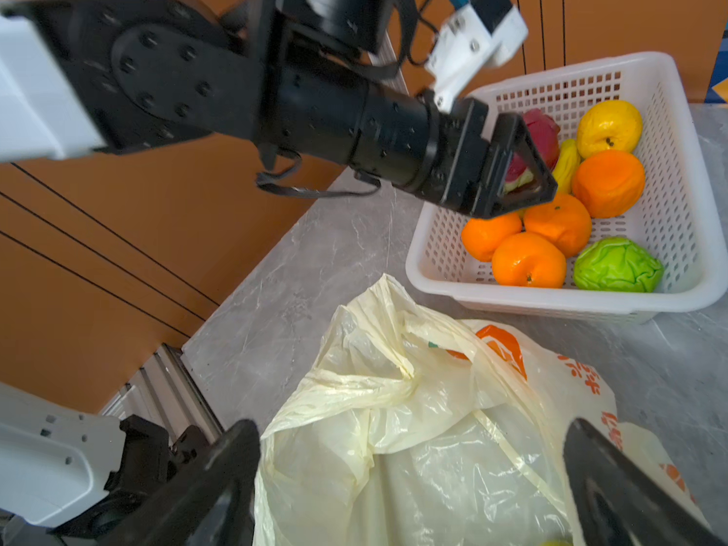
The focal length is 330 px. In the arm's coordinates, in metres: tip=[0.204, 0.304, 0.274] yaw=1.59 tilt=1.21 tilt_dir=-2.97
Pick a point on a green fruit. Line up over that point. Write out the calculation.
Green fruit: pixel (614, 266)
Where the gripper would land: (515, 508)
Gap right in the image: about 0.129 m
Gap up in the image: about 0.161 m
Image right, in the arm's axes = (cos(yaw), sin(yaw)) = (cos(1.59), sin(1.59)) = (-0.019, 1.000)
Image up, in the arm's axes = (-sin(yaw), cos(yaw)) = (-1.000, -0.019)
Move = gap right * image right + gap up * image up = 0.129 * (-0.019, 1.000) + 0.161 * (-1.000, -0.019) = (-0.163, 0.126) m
Target = tip + move = (0.204, 0.304) + (-0.163, 0.126) = (0.041, 0.430) m
Distance to move = sqrt((-0.163)^2 + 0.126^2) = 0.206 m
Lined up before moving (within 0.02 m)? 0.206 >= 0.02, so no
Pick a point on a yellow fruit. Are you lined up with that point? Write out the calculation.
Yellow fruit: pixel (611, 124)
Where the gripper would land: (515, 508)
Gap right in the image: about 0.198 m
Gap up in the image: about 0.348 m
Image right, in the arm's axes = (cos(yaw), sin(yaw)) = (cos(1.59), sin(1.59)) = (-0.019, 1.000)
Image up, in the arm's axes = (-sin(yaw), cos(yaw)) = (-1.000, -0.019)
Move = gap right * image right + gap up * image up = 0.198 * (-0.019, 1.000) + 0.348 * (-1.000, -0.019) = (-0.352, 0.191) m
Target = tip + move = (0.204, 0.304) + (-0.352, 0.191) = (-0.148, 0.495) m
Distance to move = sqrt((-0.352)^2 + 0.191^2) = 0.400 m
Lined up (within 0.02 m)? 0.400 >= 0.02, so no
